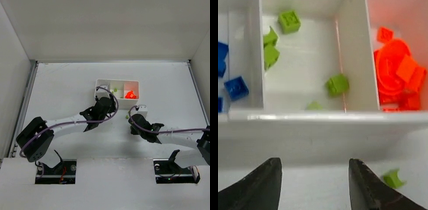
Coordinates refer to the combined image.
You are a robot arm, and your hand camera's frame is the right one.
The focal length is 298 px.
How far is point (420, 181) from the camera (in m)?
0.30
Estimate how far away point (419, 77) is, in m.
0.28
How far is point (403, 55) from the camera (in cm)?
28.1
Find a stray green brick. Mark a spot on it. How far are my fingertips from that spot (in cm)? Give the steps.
Where the fingertips would meet: pixel (318, 164), depth ≈ 14.9 cm
Stray green brick: pixel (392, 178), depth ≈ 27.9 cm
Ahead = object depth - fingertip depth = 27.9 - 14.9 = 13.0 cm
Right of the fingertips ≈ 6.4 cm
Down from the fingertips ≈ 2.7 cm
Distance = √(ahead² + right² + down²) = √(13.0² + 6.4² + 2.7²) = 14.7 cm
